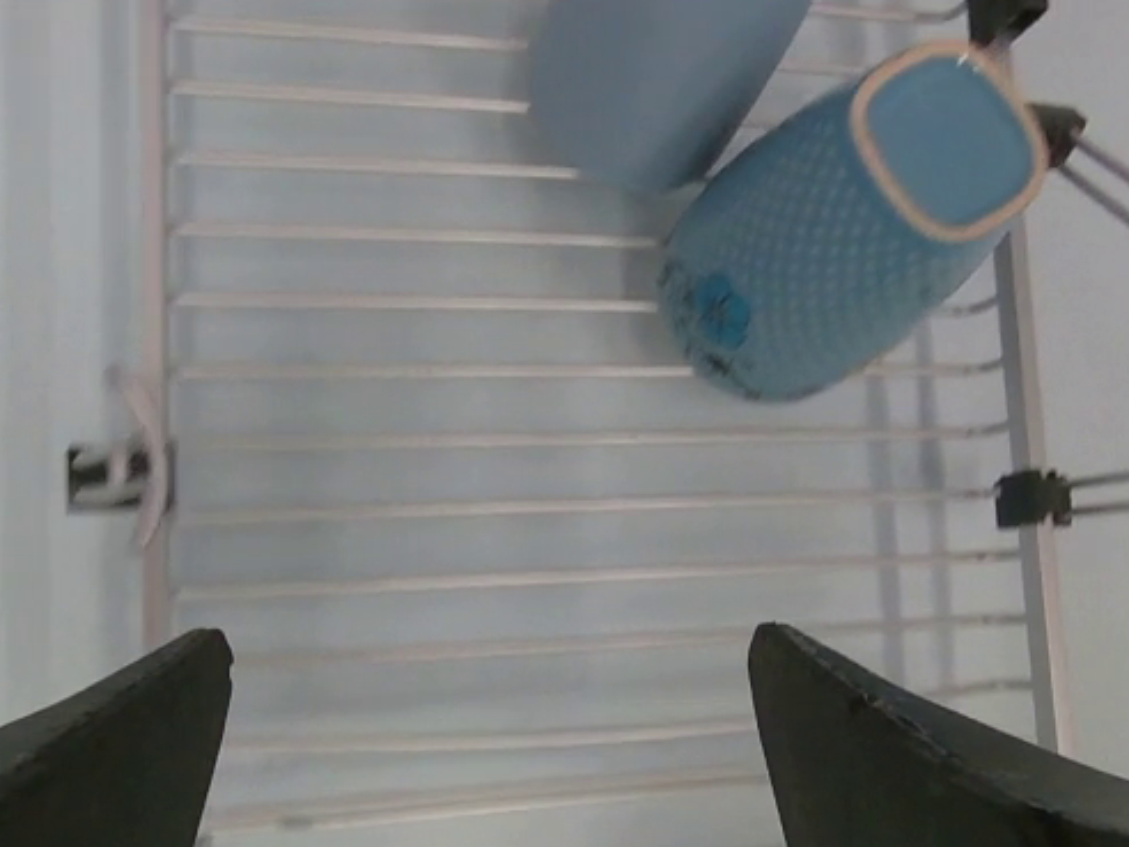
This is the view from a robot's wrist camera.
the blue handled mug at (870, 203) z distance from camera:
223 mm
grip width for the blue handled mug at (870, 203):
67 mm
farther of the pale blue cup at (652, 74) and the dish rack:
The dish rack
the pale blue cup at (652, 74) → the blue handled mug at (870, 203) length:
81 mm
